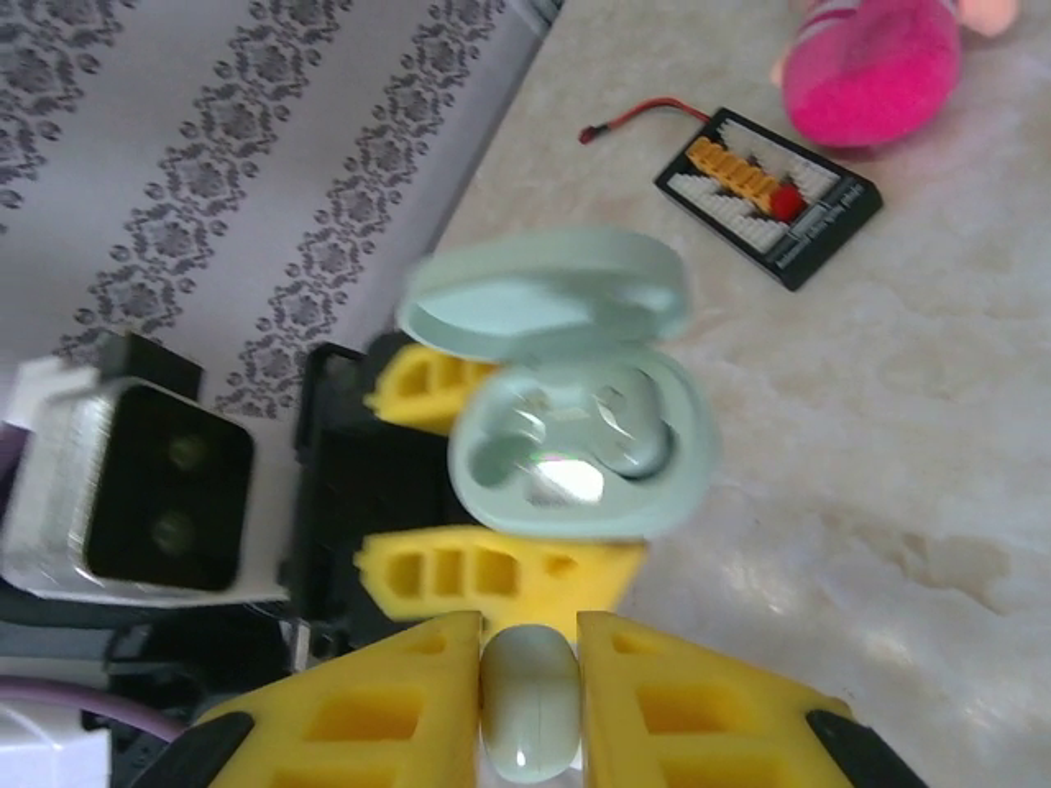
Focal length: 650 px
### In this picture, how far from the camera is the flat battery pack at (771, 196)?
37.6cm

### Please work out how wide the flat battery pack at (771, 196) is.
6.7cm

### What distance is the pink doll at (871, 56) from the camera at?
31.8cm

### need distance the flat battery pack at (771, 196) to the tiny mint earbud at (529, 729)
36.4cm

